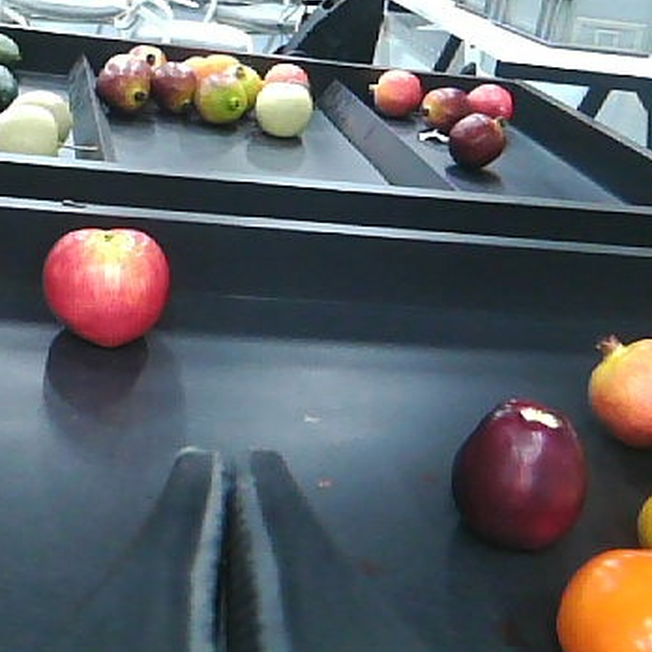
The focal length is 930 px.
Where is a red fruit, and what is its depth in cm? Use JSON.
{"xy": [647, 383], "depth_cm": 66.1}
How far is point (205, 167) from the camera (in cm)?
118.7
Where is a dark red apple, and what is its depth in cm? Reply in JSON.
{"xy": [521, 461], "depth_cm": 53.5}
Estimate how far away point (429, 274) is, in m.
0.867
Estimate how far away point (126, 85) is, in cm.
134.9
